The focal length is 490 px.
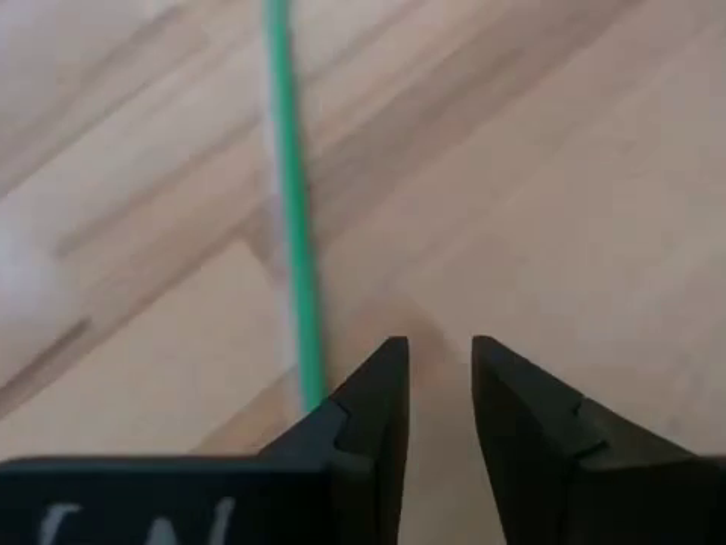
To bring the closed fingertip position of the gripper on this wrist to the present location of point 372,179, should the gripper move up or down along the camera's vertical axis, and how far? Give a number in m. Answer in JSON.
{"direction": "up", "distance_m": 0.047}

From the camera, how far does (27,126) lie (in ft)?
0.575

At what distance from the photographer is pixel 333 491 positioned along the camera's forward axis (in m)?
0.038

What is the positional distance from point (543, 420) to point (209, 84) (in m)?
0.149

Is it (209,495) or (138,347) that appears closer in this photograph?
(209,495)

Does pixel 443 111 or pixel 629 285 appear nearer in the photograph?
pixel 629 285

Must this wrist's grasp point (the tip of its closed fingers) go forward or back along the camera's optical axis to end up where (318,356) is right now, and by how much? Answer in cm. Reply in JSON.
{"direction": "forward", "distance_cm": 2.1}

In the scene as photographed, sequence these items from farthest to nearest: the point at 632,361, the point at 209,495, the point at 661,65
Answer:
the point at 661,65, the point at 632,361, the point at 209,495

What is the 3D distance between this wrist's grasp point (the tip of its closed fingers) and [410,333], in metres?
0.019

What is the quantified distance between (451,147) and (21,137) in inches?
5.74

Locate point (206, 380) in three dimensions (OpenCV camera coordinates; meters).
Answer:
(-0.042, 0.029, 0.134)

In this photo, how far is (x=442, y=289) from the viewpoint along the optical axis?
12.7 cm

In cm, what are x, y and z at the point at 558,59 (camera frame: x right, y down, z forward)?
(5.8, -6.3, 14.0)

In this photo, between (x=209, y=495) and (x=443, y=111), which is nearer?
(x=209, y=495)

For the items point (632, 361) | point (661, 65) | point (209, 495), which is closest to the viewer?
point (209, 495)

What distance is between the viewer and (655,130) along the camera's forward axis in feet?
0.418

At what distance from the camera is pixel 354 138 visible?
0.482 ft

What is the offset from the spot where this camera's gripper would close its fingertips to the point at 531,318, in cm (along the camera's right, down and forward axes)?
(2.4, -0.9, 1.2)

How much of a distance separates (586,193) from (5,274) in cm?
17.4

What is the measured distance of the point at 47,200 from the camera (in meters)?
0.164

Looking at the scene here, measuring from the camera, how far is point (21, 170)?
0.170 metres

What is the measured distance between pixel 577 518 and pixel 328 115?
5.04 inches

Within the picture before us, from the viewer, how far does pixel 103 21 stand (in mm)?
183

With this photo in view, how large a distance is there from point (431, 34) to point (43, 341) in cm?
14.9

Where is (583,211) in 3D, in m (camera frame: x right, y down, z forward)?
(0.058, -0.016, 0.125)

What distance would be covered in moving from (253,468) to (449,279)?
98 mm

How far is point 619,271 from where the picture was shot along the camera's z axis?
119 millimetres
